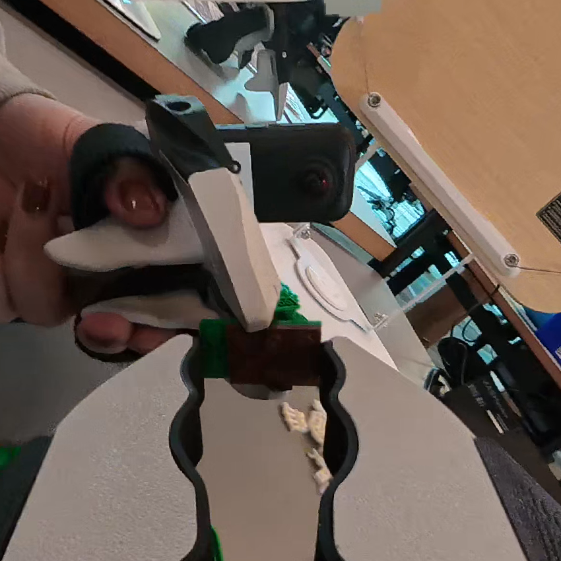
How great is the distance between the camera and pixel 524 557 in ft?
0.221

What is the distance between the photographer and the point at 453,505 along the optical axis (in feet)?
0.249

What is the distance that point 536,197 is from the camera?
1.681 feet

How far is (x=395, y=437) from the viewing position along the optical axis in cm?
9.1

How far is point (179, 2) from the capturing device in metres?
0.884

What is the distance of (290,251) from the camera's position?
0.605 meters

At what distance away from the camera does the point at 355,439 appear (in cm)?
9.1
